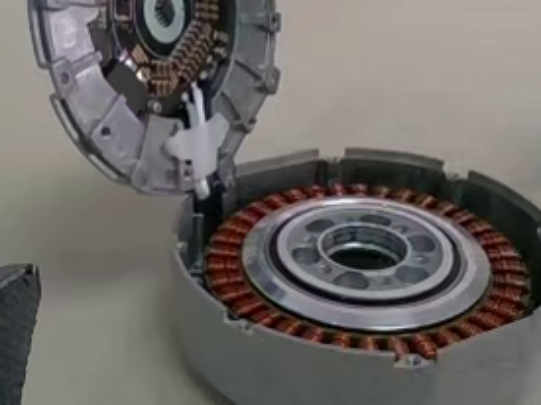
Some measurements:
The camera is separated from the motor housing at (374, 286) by 16.2 centimetres.
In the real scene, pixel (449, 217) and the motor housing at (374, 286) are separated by 3.9 centimetres, point to point.
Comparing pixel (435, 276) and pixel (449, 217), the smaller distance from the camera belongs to pixel (435, 276).
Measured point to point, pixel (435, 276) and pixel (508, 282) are 1.6 centimetres apart.
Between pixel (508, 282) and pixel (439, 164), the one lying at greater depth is pixel (439, 164).
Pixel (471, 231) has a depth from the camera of 18.5 centimetres.
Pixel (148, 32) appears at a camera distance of 17.3 centimetres.
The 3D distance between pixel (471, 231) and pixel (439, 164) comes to 2.3 centimetres.
